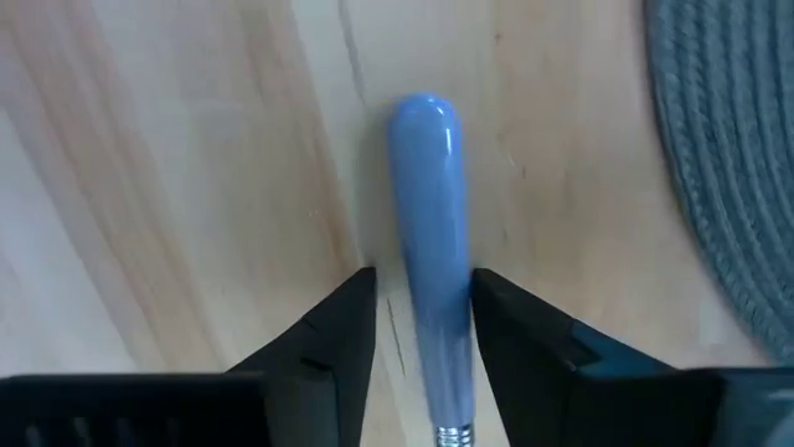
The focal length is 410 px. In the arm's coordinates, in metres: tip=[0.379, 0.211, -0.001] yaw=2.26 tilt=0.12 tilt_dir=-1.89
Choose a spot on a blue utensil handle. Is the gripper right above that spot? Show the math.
Blue utensil handle: at (429, 236)
Where the gripper would land: (434, 292)
Gap right in the image ≈ -0.002 m
Gap up in the image ≈ 0.018 m
Image right, in the arm's axes = (cos(yaw), sin(yaw)) = (cos(2.26), sin(2.26)) = (-0.636, 0.772)
Image up, in the arm's axes = (-sin(yaw), cos(yaw)) = (-0.772, -0.636)
Move = gap right × image right + gap up × image up = -0.002 × (-0.636, 0.772) + 0.018 × (-0.772, -0.636) = (-0.013, -0.013) m
Goal = tip + move = (0.379, 0.211) + (-0.013, -0.013) = (0.366, 0.198) m
Length of the move = √((-0.013)² + (-0.013)²) = 0.018 m
Lined up (within 0.02 m)? 0.018 < 0.02, so yes
